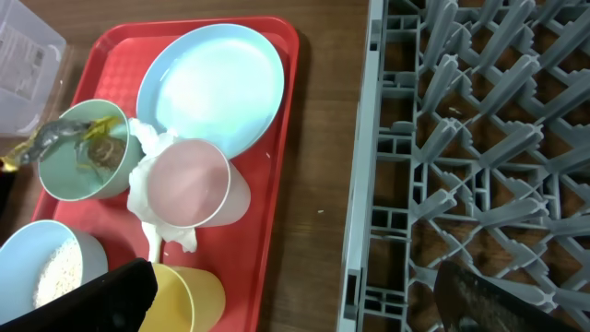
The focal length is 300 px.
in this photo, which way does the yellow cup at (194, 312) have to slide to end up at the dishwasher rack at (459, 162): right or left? right
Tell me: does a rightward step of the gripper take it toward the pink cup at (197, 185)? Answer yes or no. no
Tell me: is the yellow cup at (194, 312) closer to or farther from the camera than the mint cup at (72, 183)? closer
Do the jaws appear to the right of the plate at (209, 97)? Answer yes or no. yes
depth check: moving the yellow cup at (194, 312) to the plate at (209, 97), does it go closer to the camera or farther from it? farther
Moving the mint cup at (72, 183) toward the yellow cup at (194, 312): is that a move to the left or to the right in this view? right
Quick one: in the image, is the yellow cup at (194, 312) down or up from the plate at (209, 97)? down
